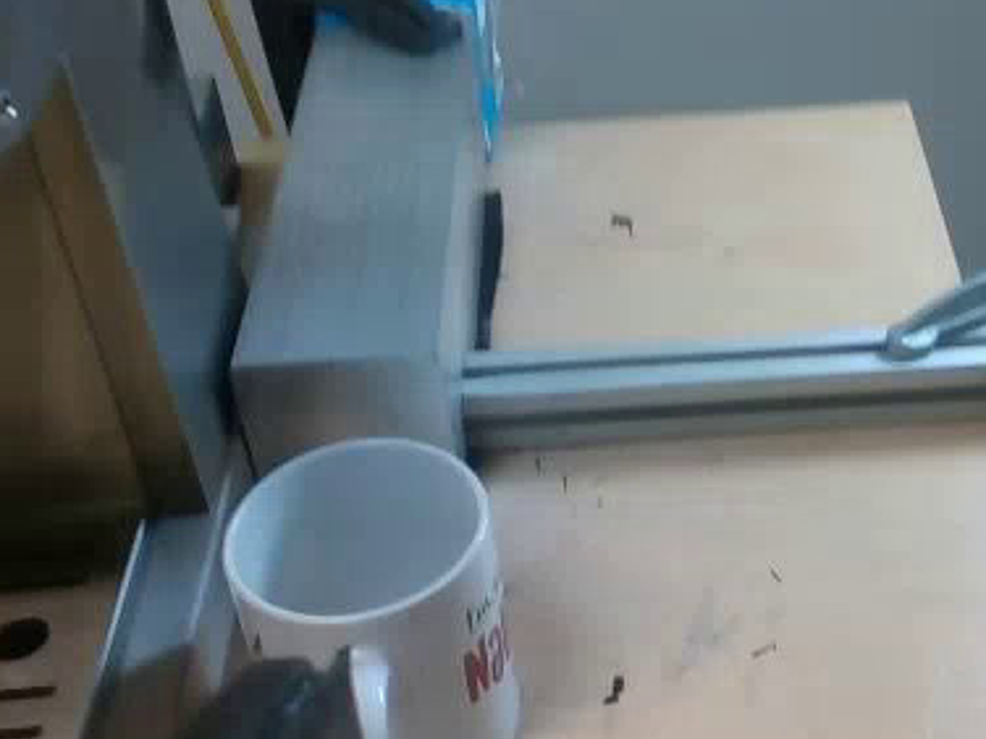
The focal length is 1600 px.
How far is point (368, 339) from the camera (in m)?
0.597
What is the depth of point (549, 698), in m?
0.564
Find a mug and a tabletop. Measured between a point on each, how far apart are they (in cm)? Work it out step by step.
Mug: at (360, 588), depth ≈ 55.3 cm
Tabletop: at (819, 614), depth ≈ 59.0 cm
Offset in the image plane ≈ 16.2 cm
Depth offset = 59.0 − 55.3 = 3.7 cm
Distance = √(offset in the image plane² + depth offset²) = √(16.2² + 3.7²) = 16.6 cm
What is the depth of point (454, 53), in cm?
77.8
